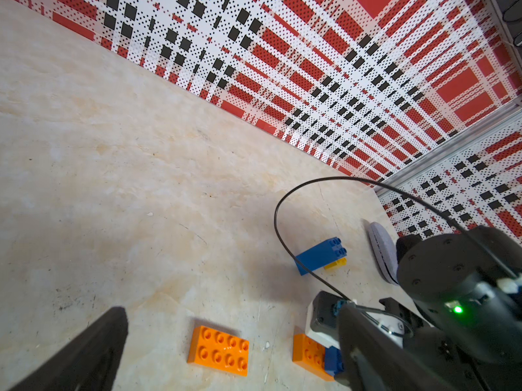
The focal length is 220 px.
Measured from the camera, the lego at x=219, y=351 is 9.1 inches away.
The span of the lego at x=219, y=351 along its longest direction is 2.6 inches.
